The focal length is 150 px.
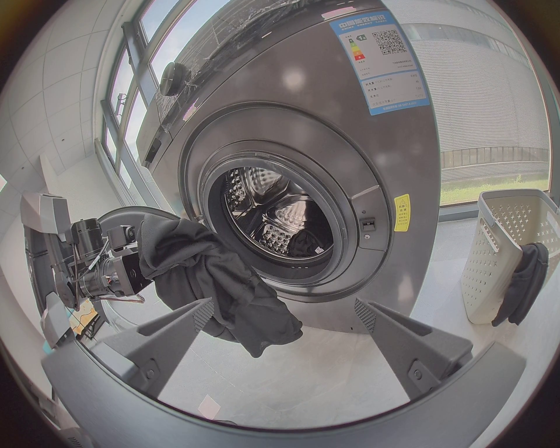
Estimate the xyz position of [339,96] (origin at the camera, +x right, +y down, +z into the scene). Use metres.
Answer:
(0.059, -0.128, 0.118)

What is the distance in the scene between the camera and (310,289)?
14.36 inches

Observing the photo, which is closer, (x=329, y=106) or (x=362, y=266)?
(x=329, y=106)

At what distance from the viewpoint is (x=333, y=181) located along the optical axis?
18.6 centimetres

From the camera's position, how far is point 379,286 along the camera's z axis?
0.803 feet

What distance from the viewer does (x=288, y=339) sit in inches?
12.09

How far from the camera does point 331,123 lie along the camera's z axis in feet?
0.455

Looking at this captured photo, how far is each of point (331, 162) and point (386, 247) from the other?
0.148m

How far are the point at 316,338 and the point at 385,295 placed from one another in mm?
360

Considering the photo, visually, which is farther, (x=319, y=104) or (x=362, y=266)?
(x=362, y=266)

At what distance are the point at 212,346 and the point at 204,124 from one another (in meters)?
0.873

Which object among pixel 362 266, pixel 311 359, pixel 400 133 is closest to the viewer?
pixel 400 133

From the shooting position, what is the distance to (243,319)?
9.55 inches

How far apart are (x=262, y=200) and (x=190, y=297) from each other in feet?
1.624

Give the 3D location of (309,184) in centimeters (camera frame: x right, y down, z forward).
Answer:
(3.8, -5.3, 19.4)

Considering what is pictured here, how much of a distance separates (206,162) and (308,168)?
188 mm

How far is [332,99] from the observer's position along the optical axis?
0.400ft

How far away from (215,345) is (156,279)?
25.85 inches

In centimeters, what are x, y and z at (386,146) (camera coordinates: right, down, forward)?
(11.1, -8.1, 12.8)

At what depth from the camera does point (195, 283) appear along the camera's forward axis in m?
0.198

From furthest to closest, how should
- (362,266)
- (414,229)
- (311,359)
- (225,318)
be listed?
(311,359) > (362,266) > (225,318) > (414,229)

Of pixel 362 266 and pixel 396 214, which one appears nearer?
pixel 396 214

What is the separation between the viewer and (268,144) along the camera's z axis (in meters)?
0.190
